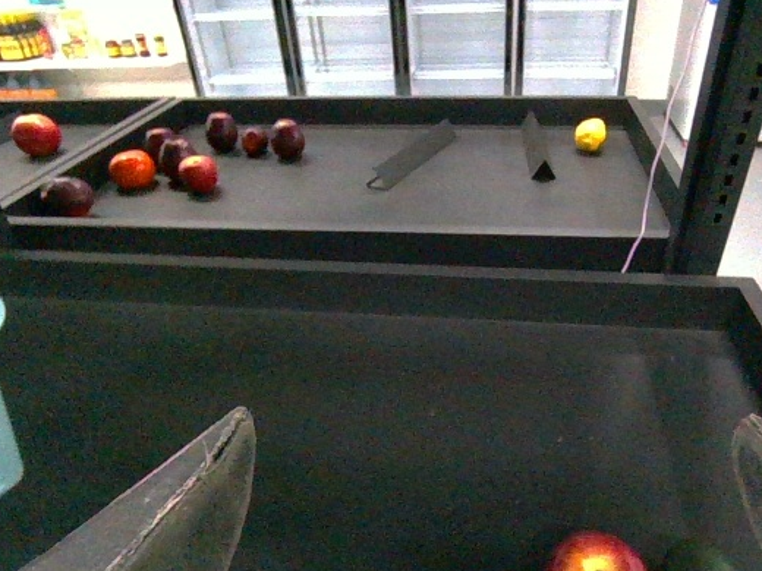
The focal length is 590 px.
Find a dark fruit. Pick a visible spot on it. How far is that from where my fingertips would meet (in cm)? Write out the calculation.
Where the fingertips would meet: at (491, 434), depth: about 10.0 cm
Dark fruit: at (287, 141), depth: about 129.7 cm
Ahead = object depth - fingertip depth = 129.7 - 10.0 = 119.7 cm
Right of the fingertips: about -36.0 cm
Down from the fingertips: about -38.3 cm
Total distance = sqrt(ahead^2 + right^2 + down^2) = sqrt(119.7^2 + (-36.0)^2 + (-38.3)^2) = 130.7 cm
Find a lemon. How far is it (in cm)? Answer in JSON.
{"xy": [589, 133], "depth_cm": 127.6}
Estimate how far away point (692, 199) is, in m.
0.721
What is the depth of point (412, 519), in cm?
53.6
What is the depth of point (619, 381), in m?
0.693
